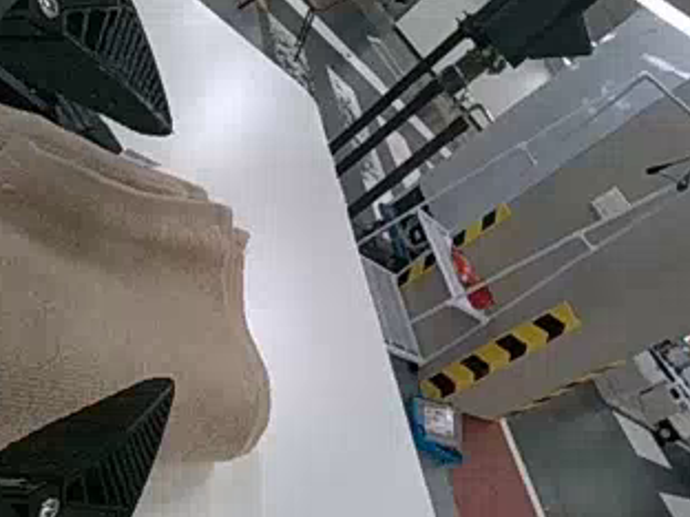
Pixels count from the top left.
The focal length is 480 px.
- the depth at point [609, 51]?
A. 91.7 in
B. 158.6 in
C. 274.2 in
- A. 91.7 in
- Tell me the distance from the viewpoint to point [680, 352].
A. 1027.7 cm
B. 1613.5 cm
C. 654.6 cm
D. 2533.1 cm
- A. 1027.7 cm
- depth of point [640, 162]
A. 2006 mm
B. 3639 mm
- A. 2006 mm
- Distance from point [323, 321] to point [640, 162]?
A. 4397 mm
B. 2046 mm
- B. 2046 mm
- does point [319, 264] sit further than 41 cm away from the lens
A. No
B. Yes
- B. Yes
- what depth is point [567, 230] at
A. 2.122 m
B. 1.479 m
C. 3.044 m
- A. 2.122 m
